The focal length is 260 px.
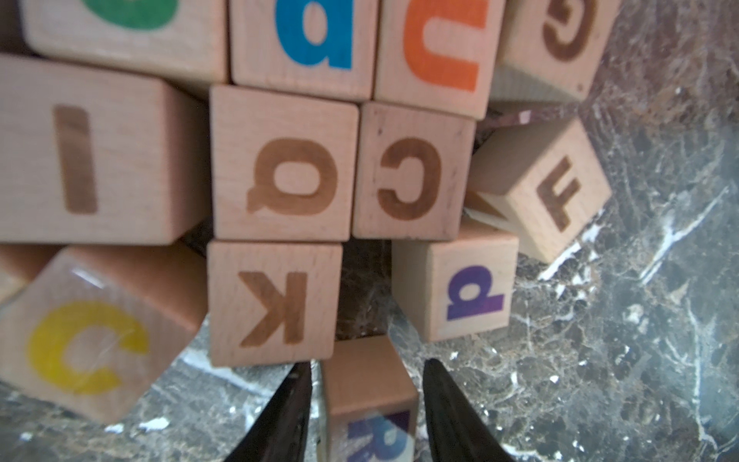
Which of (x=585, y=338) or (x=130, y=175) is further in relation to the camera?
(x=585, y=338)

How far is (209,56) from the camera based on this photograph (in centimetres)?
4.8

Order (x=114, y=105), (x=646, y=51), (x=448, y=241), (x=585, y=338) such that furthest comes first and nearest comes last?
1. (x=585, y=338)
2. (x=646, y=51)
3. (x=448, y=241)
4. (x=114, y=105)

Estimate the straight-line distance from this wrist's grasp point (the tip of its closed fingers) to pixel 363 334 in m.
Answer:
0.01

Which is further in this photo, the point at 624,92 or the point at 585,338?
the point at 585,338

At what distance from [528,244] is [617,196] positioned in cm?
8.3

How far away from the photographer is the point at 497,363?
128 millimetres

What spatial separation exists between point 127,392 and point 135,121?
2.15 inches

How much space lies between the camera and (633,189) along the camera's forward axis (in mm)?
125

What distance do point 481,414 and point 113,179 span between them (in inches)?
6.65

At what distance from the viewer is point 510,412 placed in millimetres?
139

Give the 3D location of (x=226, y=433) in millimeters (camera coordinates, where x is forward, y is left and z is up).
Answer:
(98, 52, -74)

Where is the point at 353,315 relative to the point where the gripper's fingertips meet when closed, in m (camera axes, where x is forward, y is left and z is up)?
(0.006, 0.004, 0.017)

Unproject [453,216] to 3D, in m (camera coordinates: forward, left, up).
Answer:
(0.069, -0.024, 0.002)

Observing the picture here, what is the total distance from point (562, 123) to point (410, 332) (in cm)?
8.7

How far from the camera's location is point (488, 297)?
0.08 meters

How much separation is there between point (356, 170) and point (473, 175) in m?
0.05

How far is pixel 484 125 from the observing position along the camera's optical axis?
0.10 meters

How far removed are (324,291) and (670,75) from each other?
17.3cm

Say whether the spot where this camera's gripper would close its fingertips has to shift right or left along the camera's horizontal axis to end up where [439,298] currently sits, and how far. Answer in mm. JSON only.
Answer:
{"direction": "right", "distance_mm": 21}

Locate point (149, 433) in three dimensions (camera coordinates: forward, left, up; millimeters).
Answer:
(91, 76, -69)

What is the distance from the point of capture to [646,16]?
10.5cm

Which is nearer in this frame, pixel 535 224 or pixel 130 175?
pixel 130 175

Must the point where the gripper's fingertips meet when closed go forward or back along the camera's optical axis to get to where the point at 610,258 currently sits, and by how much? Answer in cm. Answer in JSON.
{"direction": "forward", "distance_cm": 3.7}

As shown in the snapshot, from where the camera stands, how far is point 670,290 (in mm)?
151

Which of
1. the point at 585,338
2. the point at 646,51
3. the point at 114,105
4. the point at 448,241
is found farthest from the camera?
the point at 585,338

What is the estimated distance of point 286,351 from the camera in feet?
0.21
